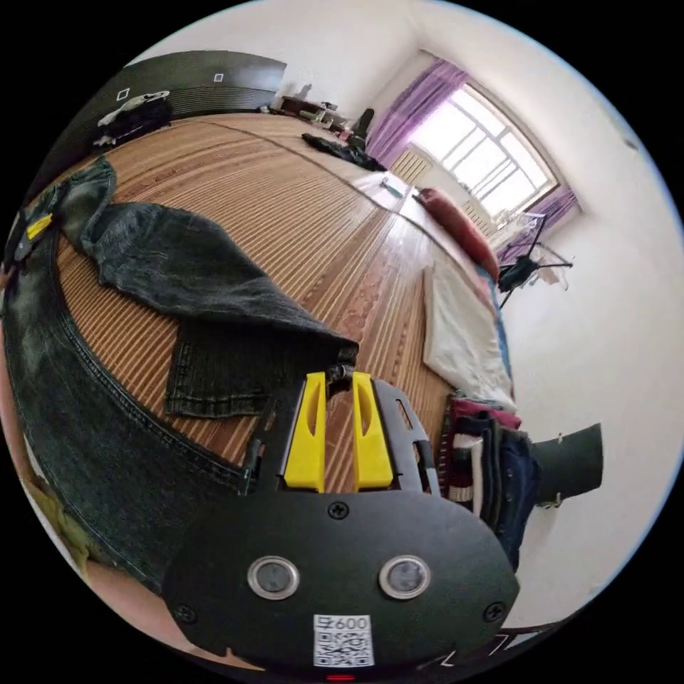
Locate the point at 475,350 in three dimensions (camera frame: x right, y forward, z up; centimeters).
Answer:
(39.6, 51.8, -0.4)

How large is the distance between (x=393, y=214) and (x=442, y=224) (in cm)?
54.7

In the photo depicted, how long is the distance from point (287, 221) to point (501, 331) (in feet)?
3.220

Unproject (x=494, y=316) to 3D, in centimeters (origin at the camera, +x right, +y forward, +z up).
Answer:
(70.7, 76.2, 15.2)

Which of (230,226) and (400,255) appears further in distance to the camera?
(400,255)

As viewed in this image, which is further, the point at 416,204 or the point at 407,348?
the point at 416,204

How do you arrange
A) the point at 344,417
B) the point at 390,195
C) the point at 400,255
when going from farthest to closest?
the point at 390,195, the point at 400,255, the point at 344,417

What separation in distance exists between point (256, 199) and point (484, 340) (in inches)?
30.62

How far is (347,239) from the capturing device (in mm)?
462

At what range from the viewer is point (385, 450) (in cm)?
6.9

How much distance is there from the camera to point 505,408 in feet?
1.534

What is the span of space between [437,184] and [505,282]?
2338mm

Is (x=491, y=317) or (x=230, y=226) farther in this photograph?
(x=491, y=317)

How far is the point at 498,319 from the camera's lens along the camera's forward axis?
0.789m

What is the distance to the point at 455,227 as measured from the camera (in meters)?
0.972

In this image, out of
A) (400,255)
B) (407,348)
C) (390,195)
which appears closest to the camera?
(407,348)

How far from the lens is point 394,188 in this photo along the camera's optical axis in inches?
35.03

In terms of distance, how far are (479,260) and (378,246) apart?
1.028 m

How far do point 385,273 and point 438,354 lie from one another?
229 mm

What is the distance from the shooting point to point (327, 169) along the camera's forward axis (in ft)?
2.071

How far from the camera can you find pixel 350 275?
403 mm

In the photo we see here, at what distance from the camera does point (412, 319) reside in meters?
0.446

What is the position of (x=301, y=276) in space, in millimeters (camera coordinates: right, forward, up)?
(-74, 343, 133)
